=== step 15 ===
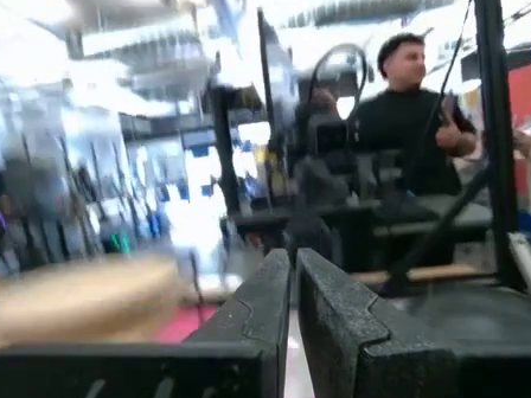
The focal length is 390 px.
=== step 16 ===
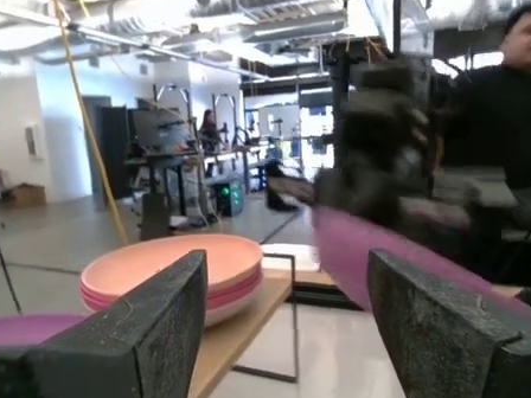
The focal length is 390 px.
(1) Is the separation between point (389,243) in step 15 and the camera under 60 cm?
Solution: no
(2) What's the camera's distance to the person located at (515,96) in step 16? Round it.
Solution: 121 cm
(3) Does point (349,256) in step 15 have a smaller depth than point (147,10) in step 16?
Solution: yes
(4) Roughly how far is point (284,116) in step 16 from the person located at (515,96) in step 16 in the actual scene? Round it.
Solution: 373 cm
